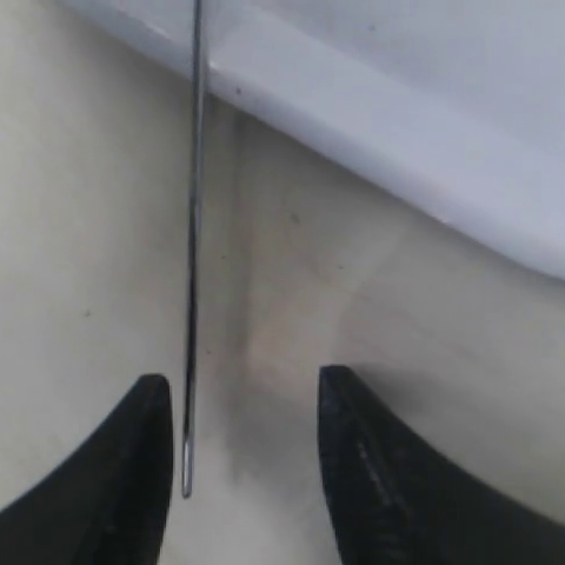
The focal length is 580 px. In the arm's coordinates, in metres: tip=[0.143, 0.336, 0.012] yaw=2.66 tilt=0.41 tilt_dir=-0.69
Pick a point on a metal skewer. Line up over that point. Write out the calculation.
Metal skewer: at (199, 41)
Spot straight below the gripper: (270, 388)
Gap right in the picture ≈ -0.017 m
Gap up in the picture ≈ 0.074 m
Picture right, in the arm's axes = (cos(yaw), sin(yaw)) = (cos(2.66), sin(2.66)) = (-0.886, 0.463)
Picture up, in the arm's axes = (-sin(yaw), cos(yaw)) = (-0.463, -0.886)
Move = gap right × picture right + gap up × picture up = -0.017 × (-0.886, 0.463) + 0.074 × (-0.463, -0.886) = (-0.019, -0.073) m
New position = tip + move = (0.143, 0.336) + (-0.019, -0.073) = (0.124, 0.263) m
Distance to move = √((-0.019)² + (-0.073)²) = 0.075 m
Already lined up (within 0.02 m)? 0.075 ≥ 0.02, so no
